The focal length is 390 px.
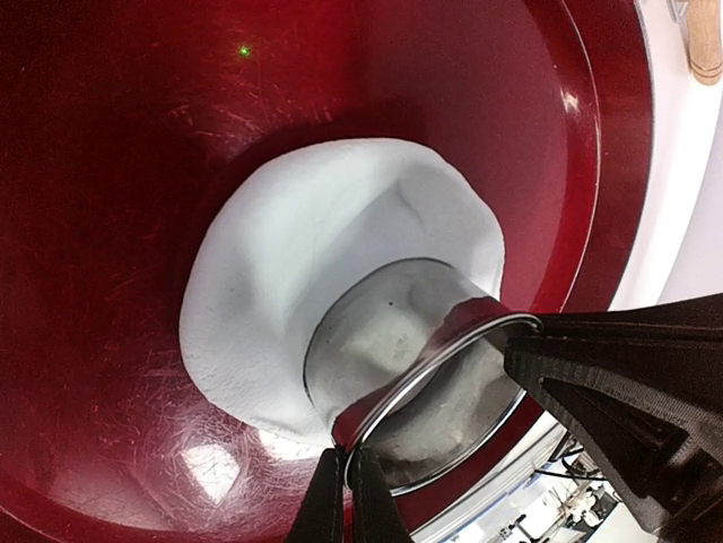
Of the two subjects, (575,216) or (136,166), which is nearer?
(136,166)

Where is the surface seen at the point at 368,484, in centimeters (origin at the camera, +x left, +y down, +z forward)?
(-0.4, 4.7, 7.3)

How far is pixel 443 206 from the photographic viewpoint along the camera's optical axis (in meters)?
0.10

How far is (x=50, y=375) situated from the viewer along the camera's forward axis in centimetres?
6.9

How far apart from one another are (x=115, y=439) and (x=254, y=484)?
0.06 meters

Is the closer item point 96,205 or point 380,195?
point 96,205

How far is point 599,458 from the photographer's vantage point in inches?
3.36

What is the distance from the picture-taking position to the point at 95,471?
3.45 inches

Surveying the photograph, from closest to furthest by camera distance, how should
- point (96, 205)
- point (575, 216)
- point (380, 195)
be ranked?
point (96, 205) → point (380, 195) → point (575, 216)

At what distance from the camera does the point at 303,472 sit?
141mm

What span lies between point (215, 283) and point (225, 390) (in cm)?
3.1

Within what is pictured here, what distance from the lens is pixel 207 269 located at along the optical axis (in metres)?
0.07

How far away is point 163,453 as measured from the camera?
3.87 inches

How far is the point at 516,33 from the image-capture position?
0.09 metres

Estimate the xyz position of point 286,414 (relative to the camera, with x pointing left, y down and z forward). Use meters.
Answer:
(0.019, 0.044, 0.105)

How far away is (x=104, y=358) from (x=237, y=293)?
0.04 meters

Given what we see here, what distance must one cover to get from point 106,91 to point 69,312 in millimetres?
46
